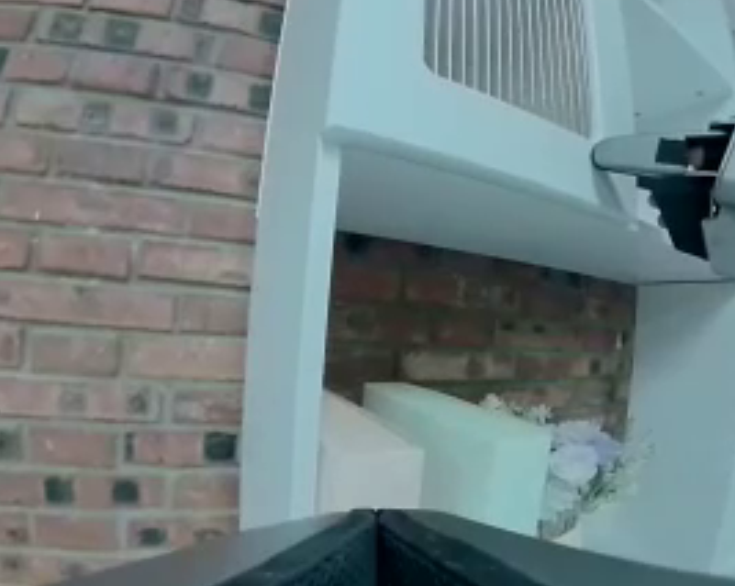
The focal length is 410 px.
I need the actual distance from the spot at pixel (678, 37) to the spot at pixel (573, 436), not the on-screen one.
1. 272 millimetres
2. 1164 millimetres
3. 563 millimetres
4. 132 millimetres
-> 3.
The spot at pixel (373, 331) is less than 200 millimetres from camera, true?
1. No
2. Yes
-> 1.
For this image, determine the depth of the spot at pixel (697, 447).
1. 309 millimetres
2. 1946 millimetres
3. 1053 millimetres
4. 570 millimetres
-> 4.
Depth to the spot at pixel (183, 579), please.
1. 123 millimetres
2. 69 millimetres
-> 2.
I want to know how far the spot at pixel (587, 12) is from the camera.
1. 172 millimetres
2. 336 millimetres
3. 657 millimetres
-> 2.
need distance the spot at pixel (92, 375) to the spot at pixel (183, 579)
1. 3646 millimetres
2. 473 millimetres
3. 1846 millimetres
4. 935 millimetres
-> 2.
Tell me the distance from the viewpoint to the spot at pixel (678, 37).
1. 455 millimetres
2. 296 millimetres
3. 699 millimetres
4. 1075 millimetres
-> 1.
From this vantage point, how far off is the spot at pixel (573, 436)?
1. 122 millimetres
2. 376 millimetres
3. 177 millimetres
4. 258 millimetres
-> 2.
